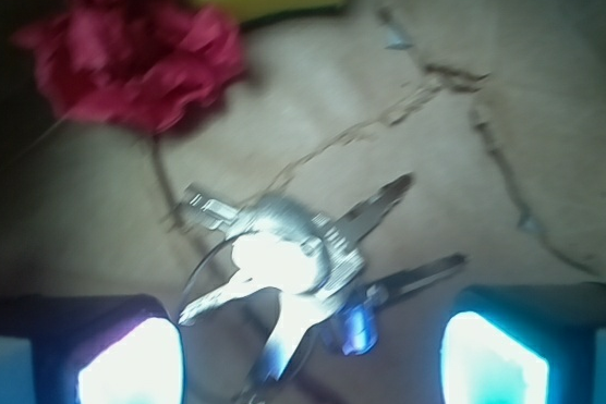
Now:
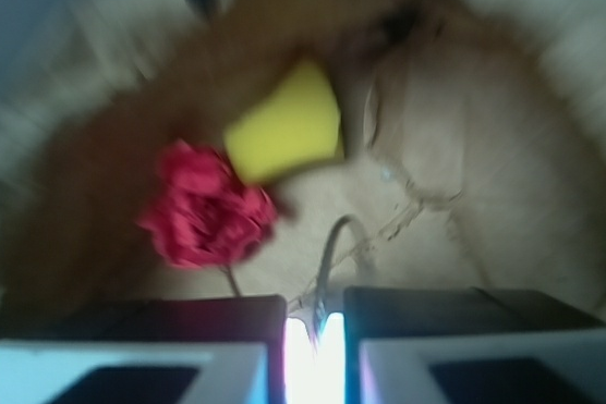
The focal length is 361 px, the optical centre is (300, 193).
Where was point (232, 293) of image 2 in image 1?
[158, 186]
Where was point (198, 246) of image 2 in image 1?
[110, 76]
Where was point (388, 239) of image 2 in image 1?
[391, 124]
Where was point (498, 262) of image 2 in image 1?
[530, 168]
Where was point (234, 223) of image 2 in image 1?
[172, 63]
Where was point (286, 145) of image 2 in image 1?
out of view
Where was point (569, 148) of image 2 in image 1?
out of view
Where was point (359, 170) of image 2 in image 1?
[359, 31]
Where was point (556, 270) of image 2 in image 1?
[597, 183]
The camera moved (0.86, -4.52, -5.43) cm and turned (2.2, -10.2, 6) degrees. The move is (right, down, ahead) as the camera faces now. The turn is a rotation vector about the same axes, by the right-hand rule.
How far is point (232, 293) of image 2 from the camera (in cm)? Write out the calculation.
In image 1: (158, 186)
Lens distortion: small
Corrected for the turn = (158, 186) rotated by (-2.2, 10.2, -6) degrees = (229, 211)
Disparity in y = 211 - 293 = -82 px
Pixels from centre = 211 - 193 = 18 px
Depth = (focal length · move down - pixels from centre · move ahead) / disparity = (361 · (-4.52) - 18 · (-5.43)) / (-82) = (-1631.72 - (-97.74)) / (-82) = -1533.98 / (-82) = 18.7 cm
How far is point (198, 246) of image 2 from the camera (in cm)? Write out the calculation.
In image 1: (110, 76)
Lens distortion: too large to triangulate
Estimated depth ≈ 15.3 cm
